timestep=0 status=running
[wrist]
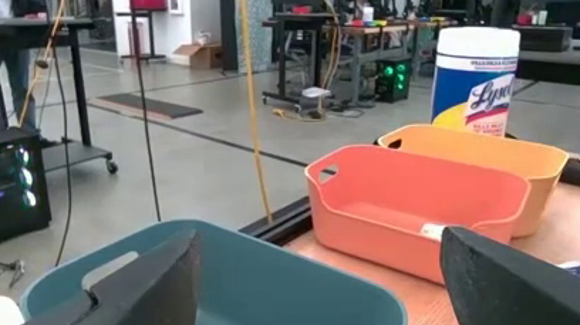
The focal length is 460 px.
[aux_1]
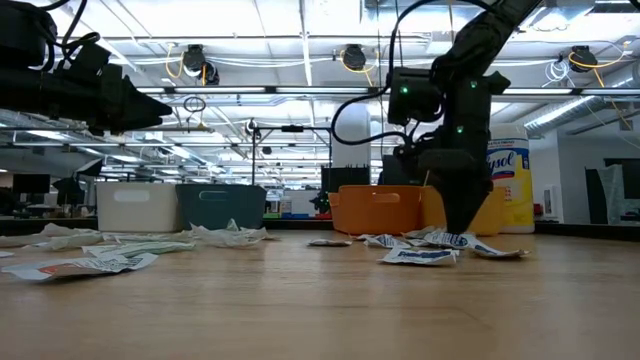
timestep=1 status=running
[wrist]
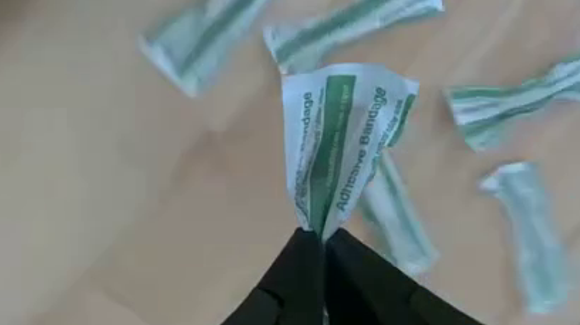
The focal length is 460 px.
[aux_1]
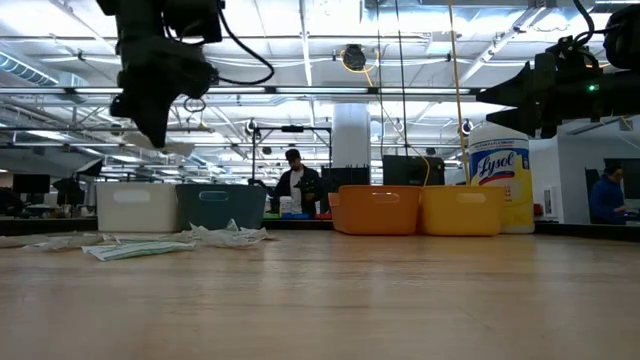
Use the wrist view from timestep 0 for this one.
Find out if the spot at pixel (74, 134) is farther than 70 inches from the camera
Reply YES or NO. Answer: YES
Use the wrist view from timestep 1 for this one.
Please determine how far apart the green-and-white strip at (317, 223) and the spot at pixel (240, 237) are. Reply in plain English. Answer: The direct distance between the green-and-white strip at (317, 223) and the spot at pixel (240, 237) works out to 5 inches.
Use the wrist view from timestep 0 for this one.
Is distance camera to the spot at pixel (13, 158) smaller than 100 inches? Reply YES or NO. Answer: YES
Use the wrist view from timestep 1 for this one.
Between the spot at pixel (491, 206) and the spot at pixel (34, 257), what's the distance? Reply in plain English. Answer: As the crow flies, the spot at pixel (491, 206) to the spot at pixel (34, 257) is 9 inches.
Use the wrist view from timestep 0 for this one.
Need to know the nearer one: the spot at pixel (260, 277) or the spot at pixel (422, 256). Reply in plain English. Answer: Between the spot at pixel (260, 277) and the spot at pixel (422, 256), the one that comes first in depth is the spot at pixel (260, 277).
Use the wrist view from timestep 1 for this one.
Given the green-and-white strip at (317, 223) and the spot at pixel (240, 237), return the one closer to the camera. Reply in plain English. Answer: For the green-and-white strip at (317, 223) versus the spot at pixel (240, 237), closer to the camera is the green-and-white strip at (317, 223).
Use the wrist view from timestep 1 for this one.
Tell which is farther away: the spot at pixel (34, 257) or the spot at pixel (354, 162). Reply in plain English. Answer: Given the spot at pixel (34, 257) and the spot at pixel (354, 162), the farther one from the lens is the spot at pixel (34, 257).
